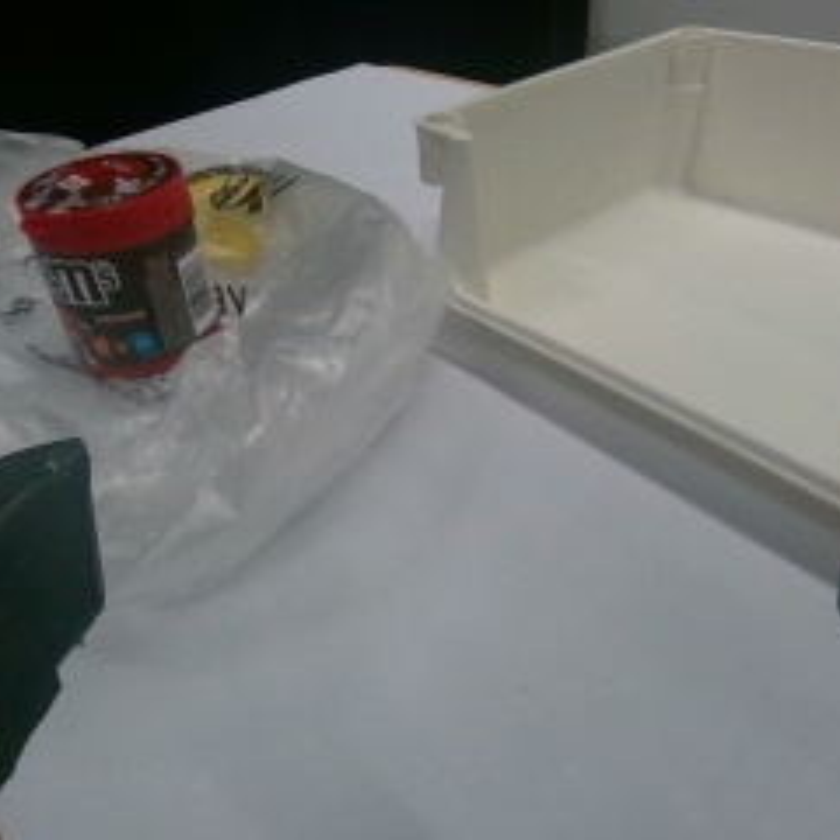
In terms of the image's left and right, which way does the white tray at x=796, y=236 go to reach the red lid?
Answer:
Left
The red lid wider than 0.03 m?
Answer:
Yes
